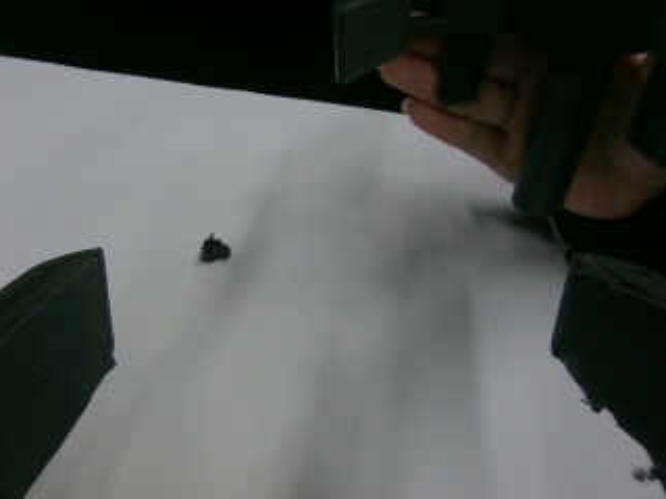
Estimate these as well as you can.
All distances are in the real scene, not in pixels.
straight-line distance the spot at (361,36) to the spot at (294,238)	13 cm.
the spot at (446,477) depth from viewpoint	18 cm.
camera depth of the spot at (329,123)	37 cm.
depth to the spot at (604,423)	20 cm.
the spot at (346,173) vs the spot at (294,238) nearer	The spot at (294,238).
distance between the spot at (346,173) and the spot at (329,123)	7 cm.
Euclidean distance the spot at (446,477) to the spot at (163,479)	11 cm.
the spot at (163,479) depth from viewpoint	16 cm.
